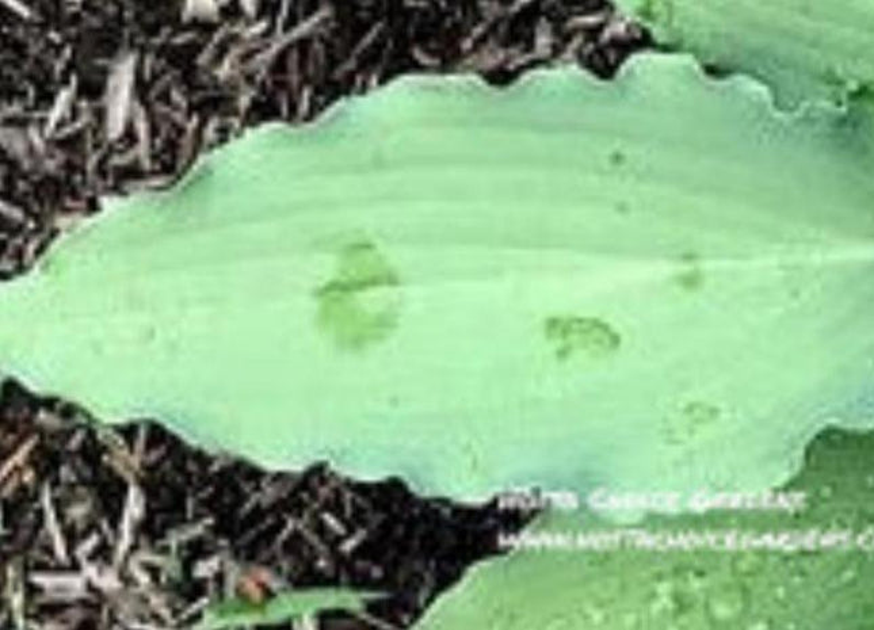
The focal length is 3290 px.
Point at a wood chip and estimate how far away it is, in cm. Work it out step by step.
Location: (119, 95)
Edge pixels: (111, 141), (128, 52)
Size in the image = sqrt((128 - 111)^2 + (141 - 52)^2) = 91 px
Physical size: about 3.1 cm
Depth = focal length * physical size / size in the image = 3290 * 3.1 / 91 = 112.1 cm
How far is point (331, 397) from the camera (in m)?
0.811
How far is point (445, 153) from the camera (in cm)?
82.9
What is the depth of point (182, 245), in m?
0.811
